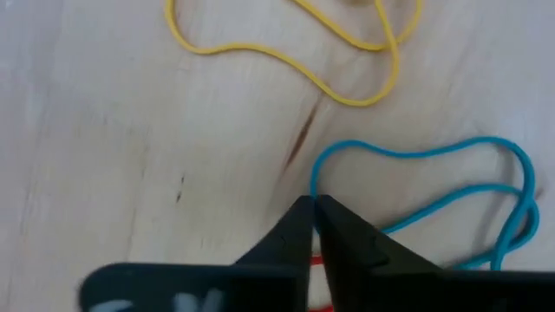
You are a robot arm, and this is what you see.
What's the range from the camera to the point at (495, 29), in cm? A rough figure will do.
That's 8 centimeters.
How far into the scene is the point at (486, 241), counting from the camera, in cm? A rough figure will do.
The depth is 10 centimeters.
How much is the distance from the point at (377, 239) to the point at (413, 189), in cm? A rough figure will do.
They're about 3 centimeters apart.
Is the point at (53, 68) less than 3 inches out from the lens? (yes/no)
no
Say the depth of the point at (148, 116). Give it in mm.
The point at (148, 116) sits about 96 millimeters away.
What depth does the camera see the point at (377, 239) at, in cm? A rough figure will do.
Roughly 7 centimeters from the viewpoint.
